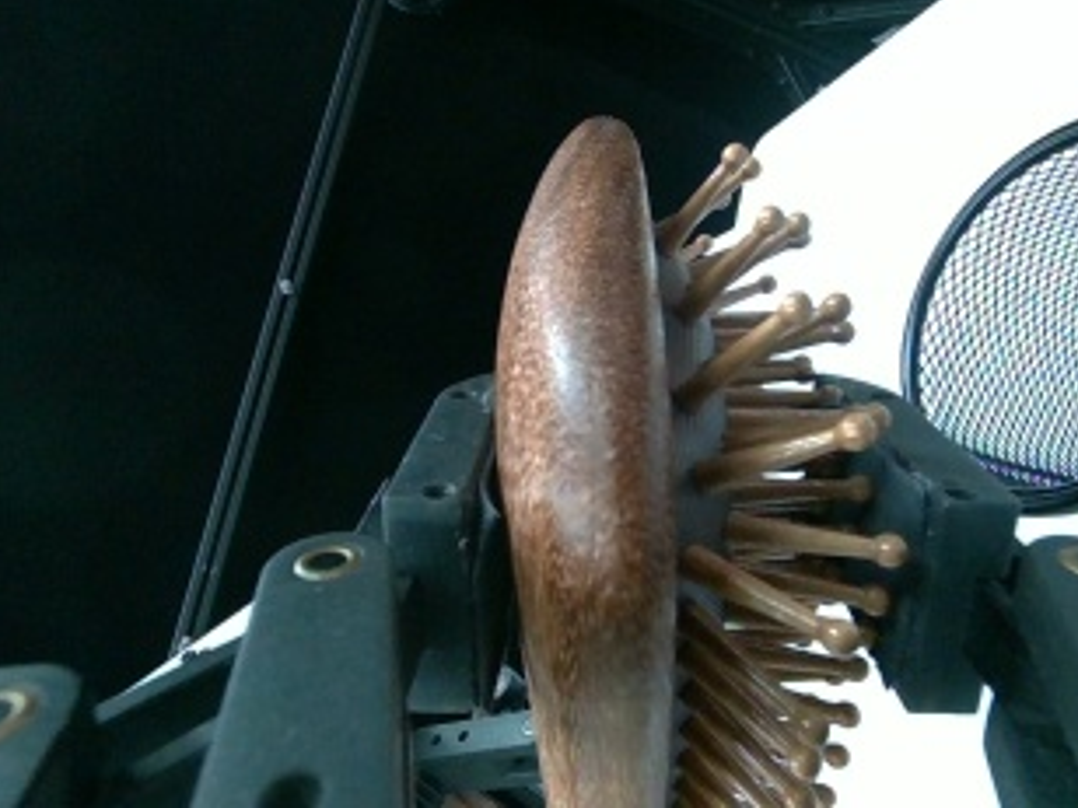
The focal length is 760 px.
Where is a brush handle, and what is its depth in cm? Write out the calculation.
Position in the image: (579, 355)
Endpoints: (502, 467), (670, 461)
Span in the image = √((670 − 502)² + (467 − 461)²) = 168 px
Actual span ≈ 1.6 cm
Depth = focal length × actual span ÷ span in the image = 760 × 1.6 ÷ 168 = 7.2 cm
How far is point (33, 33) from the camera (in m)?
1.120
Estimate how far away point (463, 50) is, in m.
1.349
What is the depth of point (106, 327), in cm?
115.1
